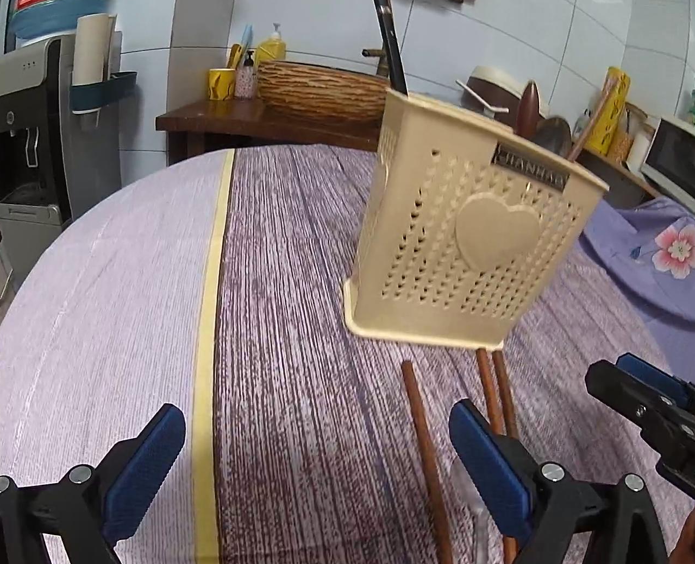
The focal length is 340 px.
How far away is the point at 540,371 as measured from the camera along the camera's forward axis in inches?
9.49

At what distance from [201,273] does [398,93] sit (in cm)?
19.0

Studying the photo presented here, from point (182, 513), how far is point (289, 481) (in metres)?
0.056

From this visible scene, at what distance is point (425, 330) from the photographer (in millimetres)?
231

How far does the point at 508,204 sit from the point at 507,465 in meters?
0.139

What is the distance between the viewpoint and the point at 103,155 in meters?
0.678

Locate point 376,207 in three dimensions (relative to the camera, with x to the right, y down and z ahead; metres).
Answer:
(0.017, -0.043, 0.190)

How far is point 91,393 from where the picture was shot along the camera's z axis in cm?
14.2

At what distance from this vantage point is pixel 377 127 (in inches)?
32.15

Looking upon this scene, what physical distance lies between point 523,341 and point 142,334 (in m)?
0.303

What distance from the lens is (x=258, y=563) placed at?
0.340 feet

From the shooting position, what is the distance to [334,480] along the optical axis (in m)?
0.145

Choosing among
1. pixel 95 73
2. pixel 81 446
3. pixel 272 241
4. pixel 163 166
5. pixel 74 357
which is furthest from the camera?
pixel 163 166

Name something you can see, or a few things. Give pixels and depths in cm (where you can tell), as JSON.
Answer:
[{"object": "basin", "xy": [319, 90], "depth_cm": 66.8}, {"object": "cream plastic utensil holder", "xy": [471, 237], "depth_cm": 17.8}, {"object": "water dispenser", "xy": [42, 123]}, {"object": "metal spoon", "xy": [474, 508], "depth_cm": 14.3}]

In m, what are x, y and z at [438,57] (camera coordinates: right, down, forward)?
(0.329, -0.783, 0.936)

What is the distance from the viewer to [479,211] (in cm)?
16.7

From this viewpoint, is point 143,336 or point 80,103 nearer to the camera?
point 143,336
